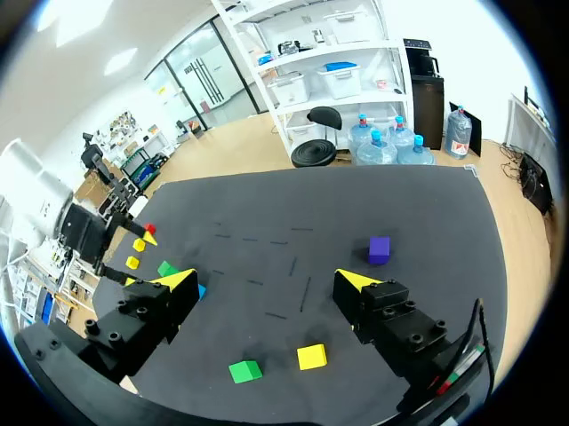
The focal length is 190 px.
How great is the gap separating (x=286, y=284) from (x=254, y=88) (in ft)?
11.547

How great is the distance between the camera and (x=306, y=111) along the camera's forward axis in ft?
5.173

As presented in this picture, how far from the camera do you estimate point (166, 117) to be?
12.144 feet

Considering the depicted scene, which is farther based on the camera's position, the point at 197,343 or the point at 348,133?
the point at 348,133

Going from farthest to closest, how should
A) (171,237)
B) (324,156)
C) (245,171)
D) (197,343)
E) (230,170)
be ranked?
1. (230,170)
2. (245,171)
3. (324,156)
4. (171,237)
5. (197,343)

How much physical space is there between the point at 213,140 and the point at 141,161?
1764 mm

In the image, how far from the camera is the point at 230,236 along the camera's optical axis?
401 mm

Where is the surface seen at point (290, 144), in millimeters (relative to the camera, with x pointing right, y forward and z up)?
(168, 1654, 571)

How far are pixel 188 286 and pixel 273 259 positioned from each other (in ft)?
0.790

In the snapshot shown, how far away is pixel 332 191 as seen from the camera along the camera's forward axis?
0.376 meters

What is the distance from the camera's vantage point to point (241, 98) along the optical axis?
10.314 feet

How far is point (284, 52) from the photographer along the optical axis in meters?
1.055

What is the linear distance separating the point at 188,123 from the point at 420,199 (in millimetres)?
4503

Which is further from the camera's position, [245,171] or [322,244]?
[245,171]

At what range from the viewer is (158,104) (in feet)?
11.342

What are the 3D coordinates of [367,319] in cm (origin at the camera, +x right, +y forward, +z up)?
(4.0, 6.1, -4.8)

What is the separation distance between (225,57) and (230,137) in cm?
157.7

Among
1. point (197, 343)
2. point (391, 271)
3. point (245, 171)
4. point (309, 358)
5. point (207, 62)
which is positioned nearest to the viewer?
point (309, 358)

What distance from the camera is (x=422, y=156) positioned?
2.484 ft

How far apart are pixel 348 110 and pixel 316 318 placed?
1.644 meters

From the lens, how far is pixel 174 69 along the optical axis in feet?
9.145

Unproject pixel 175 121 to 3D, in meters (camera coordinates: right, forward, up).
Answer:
(-2.339, 3.801, 2.077)

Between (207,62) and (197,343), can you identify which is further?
(207,62)
